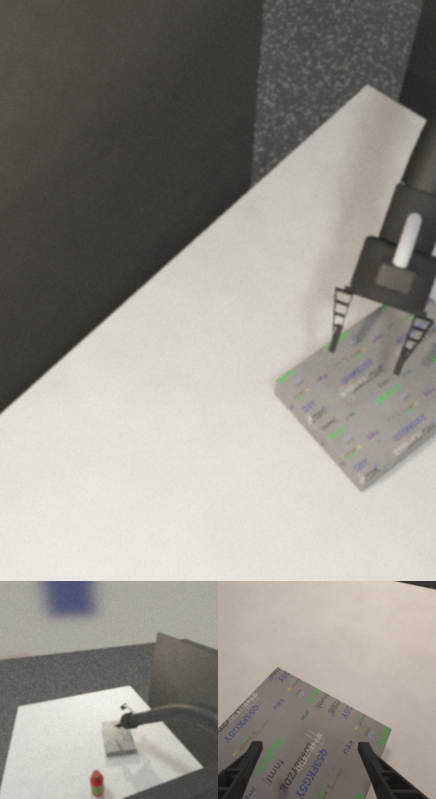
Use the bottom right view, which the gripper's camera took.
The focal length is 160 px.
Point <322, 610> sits 33.4 cm from the camera.
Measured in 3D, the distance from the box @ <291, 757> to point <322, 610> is 29.3 cm.
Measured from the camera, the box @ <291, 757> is 14.6 cm away.
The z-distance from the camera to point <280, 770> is 13.9 cm.
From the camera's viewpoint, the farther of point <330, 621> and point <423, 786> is point <330, 621>.
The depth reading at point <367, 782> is 14.5 cm.
